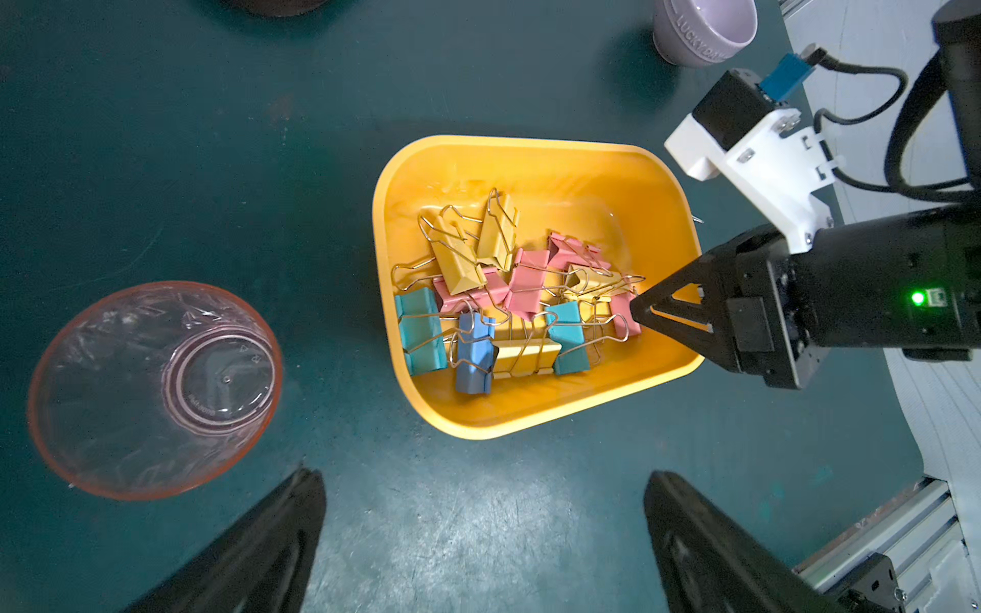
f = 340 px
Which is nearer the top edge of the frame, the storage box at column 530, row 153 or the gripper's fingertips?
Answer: the storage box at column 530, row 153
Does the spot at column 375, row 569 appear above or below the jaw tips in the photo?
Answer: below
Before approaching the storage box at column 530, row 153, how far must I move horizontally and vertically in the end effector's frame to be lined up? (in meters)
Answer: 0.030 m right and 0.064 m up
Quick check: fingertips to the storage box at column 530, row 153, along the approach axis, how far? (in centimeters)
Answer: 18.5 cm
